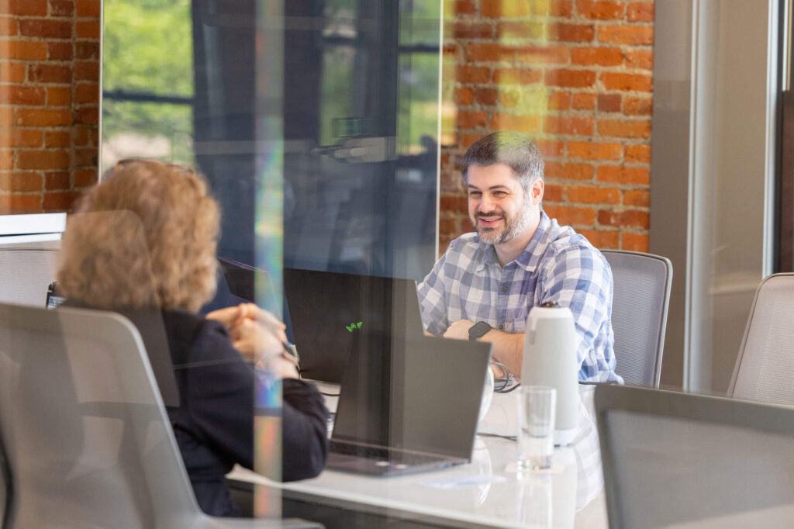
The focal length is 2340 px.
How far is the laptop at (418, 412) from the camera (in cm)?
377.3
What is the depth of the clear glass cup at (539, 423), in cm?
371.7
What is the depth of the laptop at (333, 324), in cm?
383.0
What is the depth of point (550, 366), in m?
3.806
